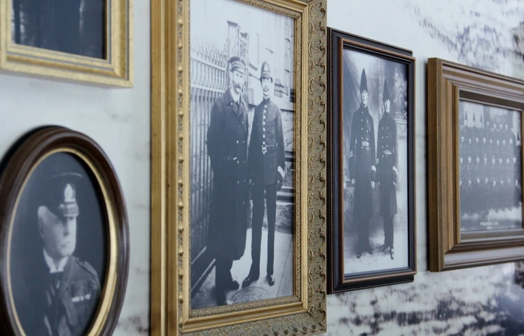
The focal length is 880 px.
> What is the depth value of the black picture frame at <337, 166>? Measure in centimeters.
137.4 centimeters.
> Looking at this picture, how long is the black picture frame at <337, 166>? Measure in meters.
0.390 meters.
